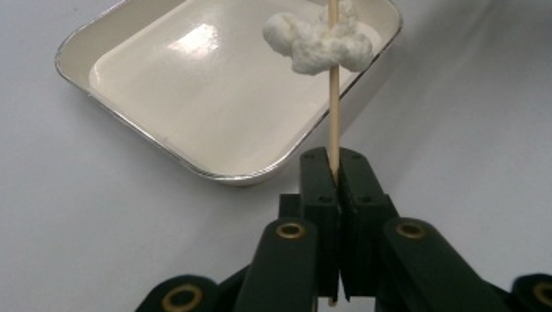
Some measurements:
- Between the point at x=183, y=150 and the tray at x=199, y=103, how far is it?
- 31 millimeters.
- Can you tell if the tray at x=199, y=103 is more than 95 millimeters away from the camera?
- Yes.
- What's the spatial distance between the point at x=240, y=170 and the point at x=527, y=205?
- 126 millimeters.
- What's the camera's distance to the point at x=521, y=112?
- 166 millimeters.
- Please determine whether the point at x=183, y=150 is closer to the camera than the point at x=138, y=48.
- Yes.
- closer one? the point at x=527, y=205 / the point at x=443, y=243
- The point at x=443, y=243.
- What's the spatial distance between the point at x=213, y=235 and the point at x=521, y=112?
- 162 millimeters.
